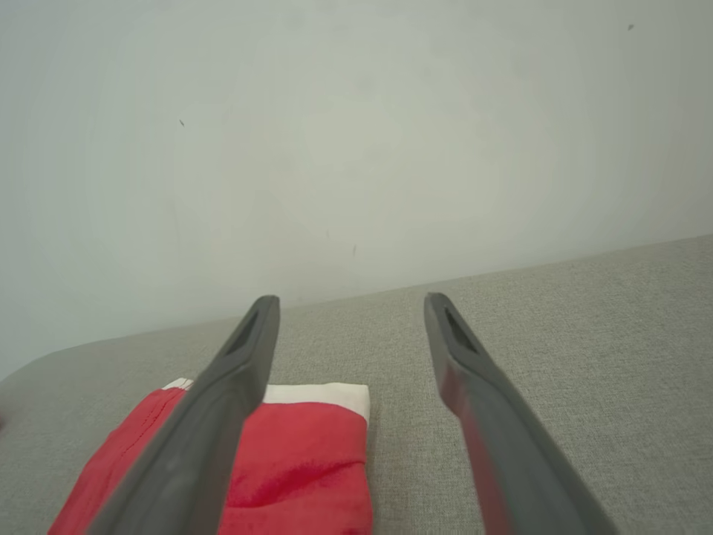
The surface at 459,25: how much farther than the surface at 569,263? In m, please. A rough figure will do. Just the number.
0.06
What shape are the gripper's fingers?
They are long and narrow, tapering toward rounded tips.
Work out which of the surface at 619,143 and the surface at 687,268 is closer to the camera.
surface at 687,268
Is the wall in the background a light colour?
Yes, it's pale.
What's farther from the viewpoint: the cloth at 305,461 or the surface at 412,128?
surface at 412,128
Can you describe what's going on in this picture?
A gripper's two grey fingers reach in from the bottom of the view, over a grey, fabric-like surface. A red piece of fabric with a white edge lies on it, partly hidden behind the left finger. Behind it all is a plain, pale wall with a few small marks.
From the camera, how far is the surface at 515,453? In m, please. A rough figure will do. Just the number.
0.06
